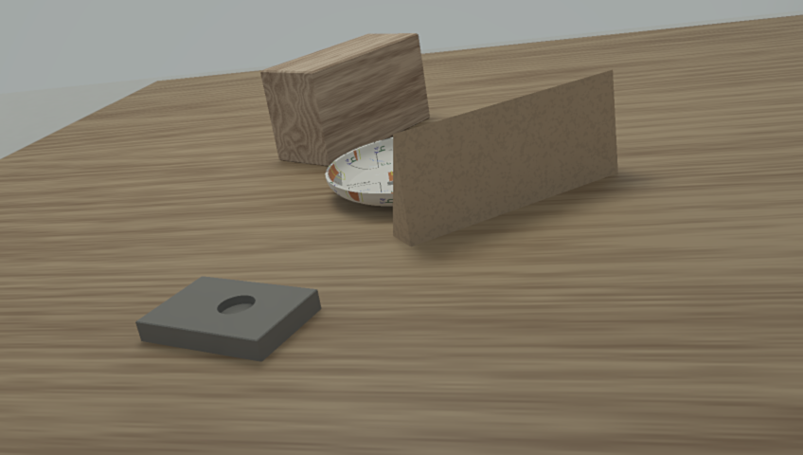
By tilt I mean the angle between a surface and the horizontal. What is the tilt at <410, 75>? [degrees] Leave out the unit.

90

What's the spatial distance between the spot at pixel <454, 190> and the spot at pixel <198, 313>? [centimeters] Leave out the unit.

16.6

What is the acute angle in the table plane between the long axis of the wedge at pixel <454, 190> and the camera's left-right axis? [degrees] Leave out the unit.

28

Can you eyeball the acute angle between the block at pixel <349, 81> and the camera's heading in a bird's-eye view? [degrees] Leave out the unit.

43

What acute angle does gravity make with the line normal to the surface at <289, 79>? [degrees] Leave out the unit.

90

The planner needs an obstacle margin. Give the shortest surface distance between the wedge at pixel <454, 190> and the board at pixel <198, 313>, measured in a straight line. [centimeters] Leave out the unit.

8.0

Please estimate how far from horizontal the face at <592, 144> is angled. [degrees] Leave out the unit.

90

